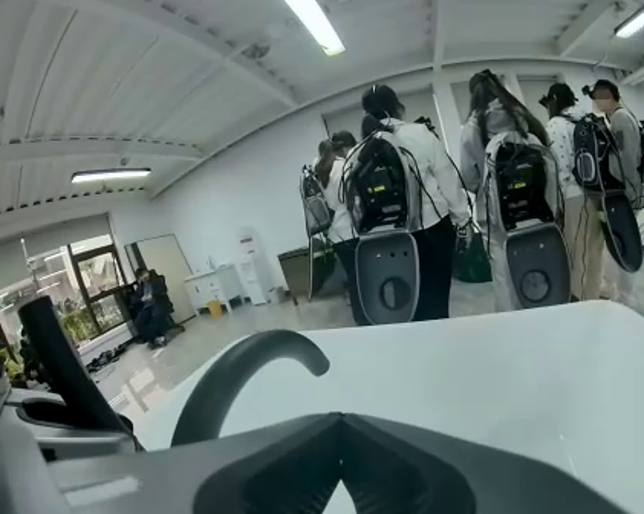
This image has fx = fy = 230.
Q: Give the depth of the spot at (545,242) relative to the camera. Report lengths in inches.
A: 30.3 inches
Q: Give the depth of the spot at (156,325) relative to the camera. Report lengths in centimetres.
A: 304.0 centimetres
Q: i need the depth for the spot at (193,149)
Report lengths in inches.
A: 137.2 inches
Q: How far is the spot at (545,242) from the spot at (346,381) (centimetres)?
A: 103.9 centimetres
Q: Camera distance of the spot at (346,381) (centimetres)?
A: 57.6 centimetres
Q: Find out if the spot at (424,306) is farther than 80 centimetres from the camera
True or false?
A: true
